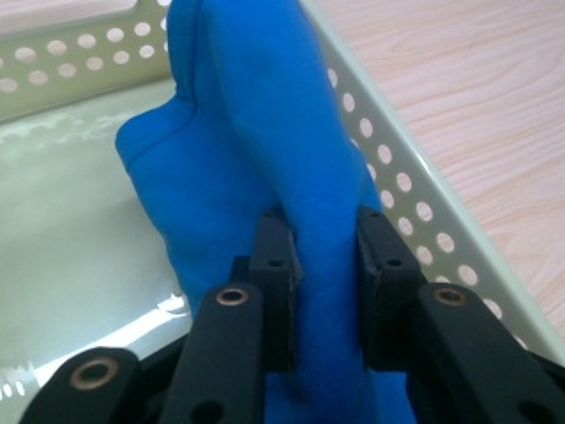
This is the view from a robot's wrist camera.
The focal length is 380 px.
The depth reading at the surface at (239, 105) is 9 cm.
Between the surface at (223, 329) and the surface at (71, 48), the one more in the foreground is the surface at (223, 329).
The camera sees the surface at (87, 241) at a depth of 20 cm.
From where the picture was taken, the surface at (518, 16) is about 35 cm away.
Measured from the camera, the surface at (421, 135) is 27 cm away.
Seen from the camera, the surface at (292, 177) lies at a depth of 9 cm.
